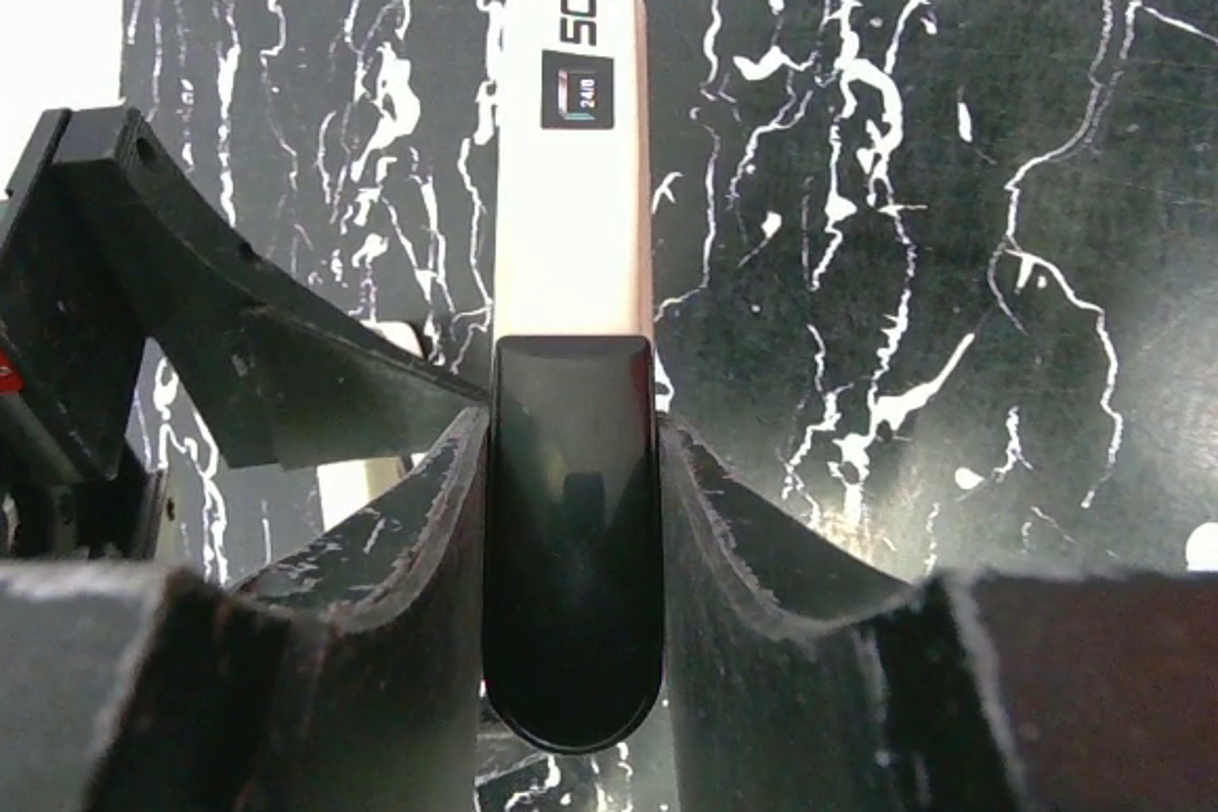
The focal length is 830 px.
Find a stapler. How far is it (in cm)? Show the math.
Location: (574, 135)
Opposite edges: (494, 347), (652, 347)
Span in pixels = 652 - 494 = 158 px
Physical span ≈ 2.6 cm
Depth = focal length × physical span / span in pixels = 830 × 2.6 / 158 = 13.7 cm
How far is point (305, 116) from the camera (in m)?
0.375
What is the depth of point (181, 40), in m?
0.430
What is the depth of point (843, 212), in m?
0.237
